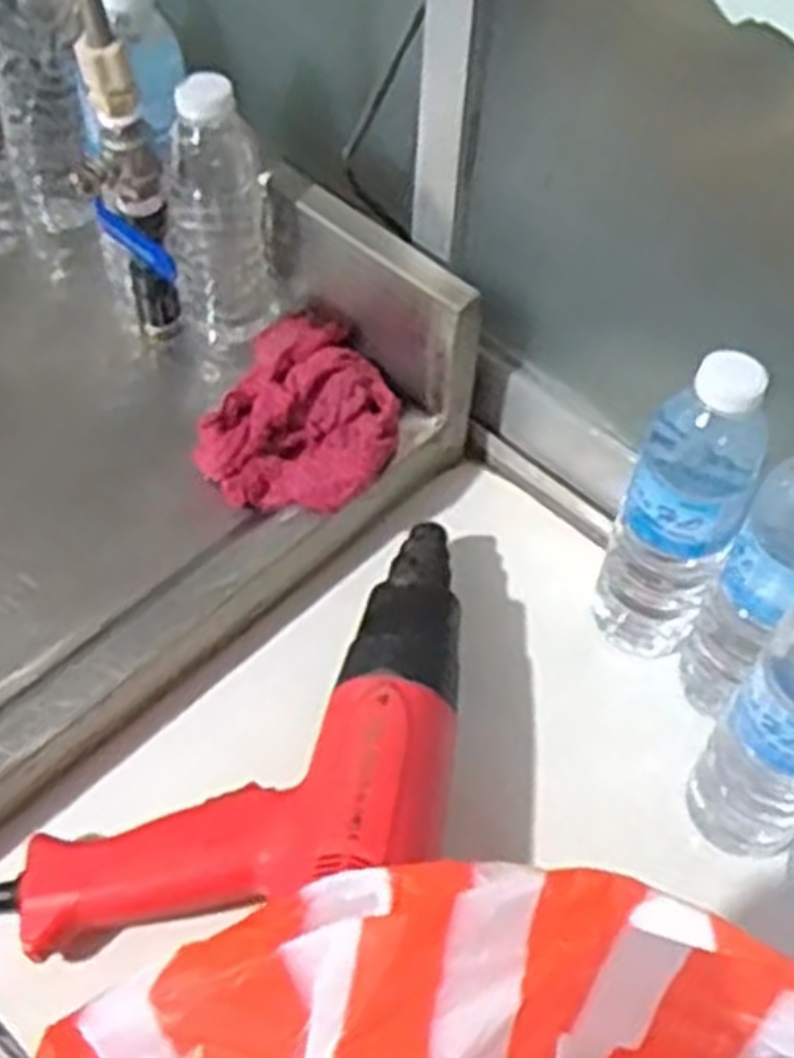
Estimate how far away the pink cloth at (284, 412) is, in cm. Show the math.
Opposite edges: (199, 419), (400, 419)
Actual span ≈ 12.1 cm
Span in the image = 400 - 199 = 201 px
Focal length ≈ 1160 px
Depth = focal length × actual span / span in the image = 1160 × 12.1 / 201 = 69.8 cm
